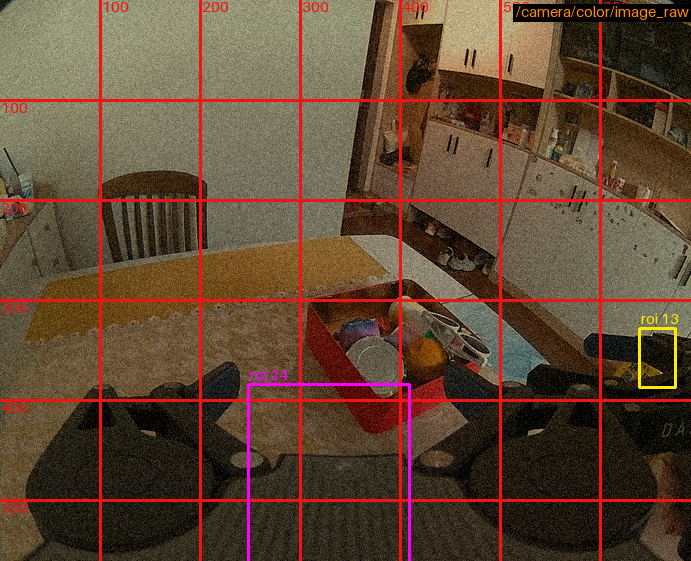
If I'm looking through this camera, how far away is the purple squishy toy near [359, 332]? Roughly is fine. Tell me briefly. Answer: Around 392 millimetres.
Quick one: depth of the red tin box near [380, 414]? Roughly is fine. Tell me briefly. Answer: About 310 millimetres.
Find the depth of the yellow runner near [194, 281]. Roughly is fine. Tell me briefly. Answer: Somewhere near 510 millimetres.
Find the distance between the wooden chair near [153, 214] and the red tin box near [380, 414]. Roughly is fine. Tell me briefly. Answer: About 1124 millimetres apart.
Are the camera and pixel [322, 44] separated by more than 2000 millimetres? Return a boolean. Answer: false
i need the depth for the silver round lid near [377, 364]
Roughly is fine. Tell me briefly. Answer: 357 millimetres from the camera.
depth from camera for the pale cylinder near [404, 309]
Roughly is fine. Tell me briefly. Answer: Around 450 millimetres.
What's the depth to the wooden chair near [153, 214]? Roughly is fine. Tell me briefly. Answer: 1044 millimetres, roughly.
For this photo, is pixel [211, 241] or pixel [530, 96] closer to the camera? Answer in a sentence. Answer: The nearer one is pixel [211, 241].
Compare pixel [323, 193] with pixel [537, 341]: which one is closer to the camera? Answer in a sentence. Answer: Pretty sure it's pixel [323, 193].
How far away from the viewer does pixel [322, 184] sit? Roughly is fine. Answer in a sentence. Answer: The camera is 1391 millimetres from pixel [322, 184].
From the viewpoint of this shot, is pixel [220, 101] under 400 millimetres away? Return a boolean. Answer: false
